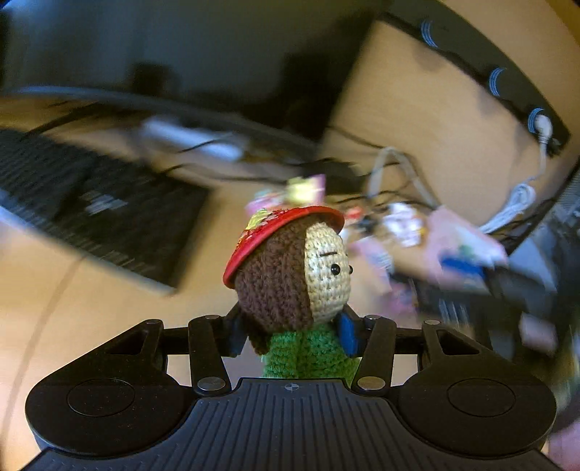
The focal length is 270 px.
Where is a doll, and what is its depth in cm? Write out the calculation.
Pixel: (289, 270)
Edges: (238, 301), (349, 294)
Span in pixels = √((349 − 238)² + (301 − 294)²) = 111 px
Physical span ≈ 4.9 cm
Depth = focal length × physical span ÷ span in pixels = 270 × 4.9 ÷ 111 = 11.9 cm
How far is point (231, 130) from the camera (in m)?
0.30
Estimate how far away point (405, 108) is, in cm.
38.1
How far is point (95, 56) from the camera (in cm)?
21.4
